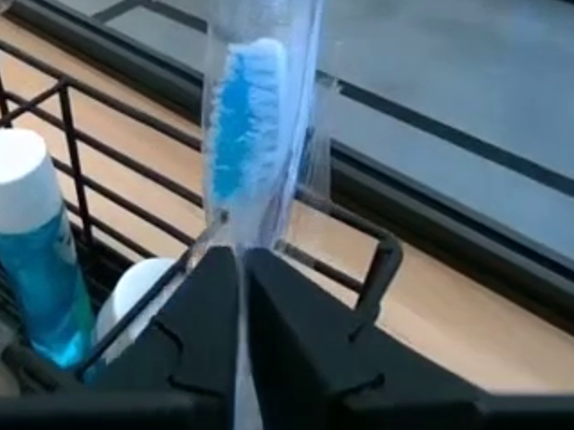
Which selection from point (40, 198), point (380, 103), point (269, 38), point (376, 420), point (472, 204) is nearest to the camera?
point (376, 420)

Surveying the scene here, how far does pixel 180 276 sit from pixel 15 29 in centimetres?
31.5

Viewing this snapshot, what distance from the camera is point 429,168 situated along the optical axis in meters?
1.646

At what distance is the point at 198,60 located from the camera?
73.05 inches

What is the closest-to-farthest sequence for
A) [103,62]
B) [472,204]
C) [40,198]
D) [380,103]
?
[40,198], [103,62], [472,204], [380,103]

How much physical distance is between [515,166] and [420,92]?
37.2 centimetres

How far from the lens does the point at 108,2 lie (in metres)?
2.051

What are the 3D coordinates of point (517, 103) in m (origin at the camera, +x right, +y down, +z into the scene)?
(0.696, -0.347, 1.909)

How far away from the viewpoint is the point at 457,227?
0.879 feet

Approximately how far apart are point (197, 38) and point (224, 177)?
1948 millimetres

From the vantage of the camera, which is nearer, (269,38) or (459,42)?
(269,38)

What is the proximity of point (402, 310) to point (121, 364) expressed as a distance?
0.668ft

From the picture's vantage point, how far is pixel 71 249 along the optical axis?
0.171 m

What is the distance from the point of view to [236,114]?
10.6 centimetres

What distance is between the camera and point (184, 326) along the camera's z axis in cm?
7.3

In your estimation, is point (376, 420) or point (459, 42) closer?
point (376, 420)

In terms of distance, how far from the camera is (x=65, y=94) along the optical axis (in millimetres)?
170

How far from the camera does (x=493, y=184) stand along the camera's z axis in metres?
1.635

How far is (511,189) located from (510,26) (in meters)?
0.924

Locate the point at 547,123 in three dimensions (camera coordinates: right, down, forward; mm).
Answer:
(761, -277, 1861)

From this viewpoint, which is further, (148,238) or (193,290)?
(148,238)

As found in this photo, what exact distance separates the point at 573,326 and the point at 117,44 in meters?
0.271

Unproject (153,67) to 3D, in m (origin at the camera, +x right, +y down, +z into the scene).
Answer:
(-0.076, -0.084, 0.323)
